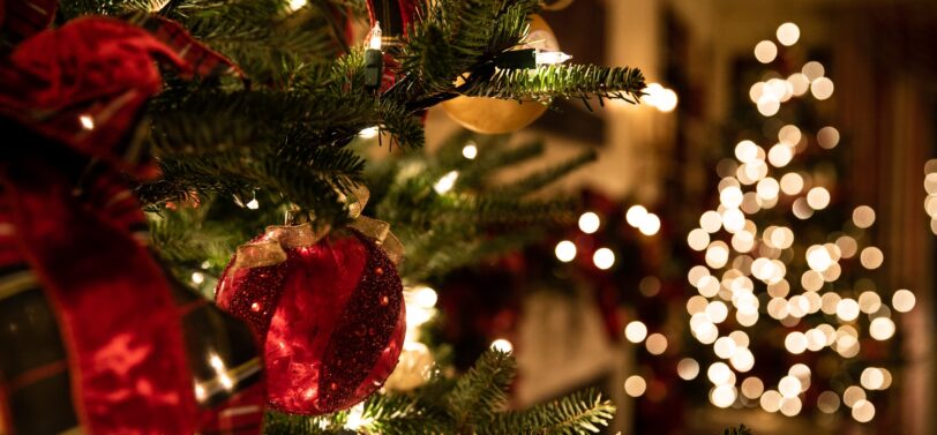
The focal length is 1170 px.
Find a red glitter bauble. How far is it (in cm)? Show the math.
Pixel: (322, 320)
Endpoints: (267, 234), (359, 400)
Apparent size = √((359 − 267)² + (400 − 234)²) = 190 px
True size ≈ 9.8 cm
Depth = focal length × true size ÷ apparent size = 1170 × 9.8 ÷ 190 = 60.3 cm
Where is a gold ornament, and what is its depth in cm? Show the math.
Pixel: (503, 107)
Endpoints: (473, 130), (555, 35)
Apparent size = √((555 − 473)² + (130 − 35)²) = 125 px
True size ≈ 8.2 cm
Depth = focal length × true size ÷ apparent size = 1170 × 8.2 ÷ 125 = 76.8 cm
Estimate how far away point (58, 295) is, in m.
0.463
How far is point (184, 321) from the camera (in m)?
0.481
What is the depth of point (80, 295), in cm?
46.4
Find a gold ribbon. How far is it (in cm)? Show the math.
Pixel: (314, 234)
Endpoints: (237, 253), (389, 224)
Apparent size = √((389 − 237)² + (253 − 224)²) = 155 px
True size ≈ 8.1 cm
Depth = focal length × true size ÷ apparent size = 1170 × 8.1 ÷ 155 = 61.1 cm
